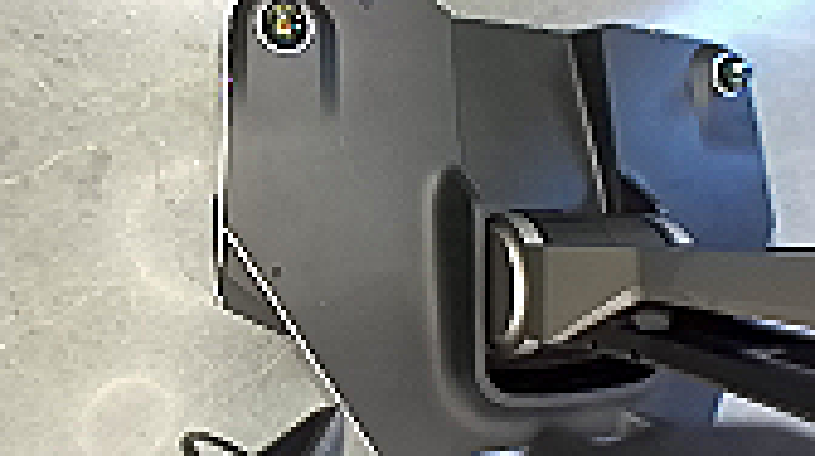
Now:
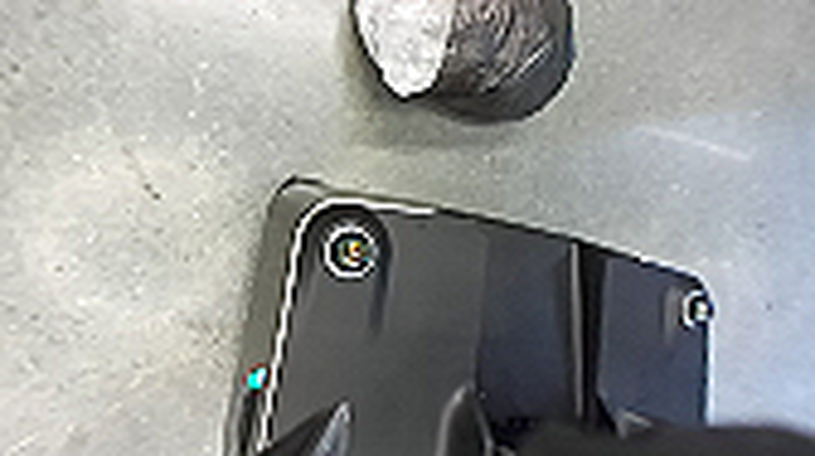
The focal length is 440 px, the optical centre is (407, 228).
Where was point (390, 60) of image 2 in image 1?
out of view
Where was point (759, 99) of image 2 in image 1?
out of view
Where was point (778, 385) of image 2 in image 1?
out of view
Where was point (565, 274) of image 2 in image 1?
[561, 63]
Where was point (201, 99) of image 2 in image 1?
out of view
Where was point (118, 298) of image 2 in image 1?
[113, 192]
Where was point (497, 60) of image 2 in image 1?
out of view
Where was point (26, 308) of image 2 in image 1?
[28, 210]
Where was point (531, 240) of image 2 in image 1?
[513, 30]
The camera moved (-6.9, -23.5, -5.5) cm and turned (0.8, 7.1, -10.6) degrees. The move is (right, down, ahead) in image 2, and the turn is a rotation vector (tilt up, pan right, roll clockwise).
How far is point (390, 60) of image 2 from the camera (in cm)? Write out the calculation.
Match in image 1: out of view, so can't triangulate
Depth by eye ~ 62.5 cm
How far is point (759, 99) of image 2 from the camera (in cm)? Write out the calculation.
Match in image 1: out of view, so can't triangulate
Depth by eye ~ 118.6 cm
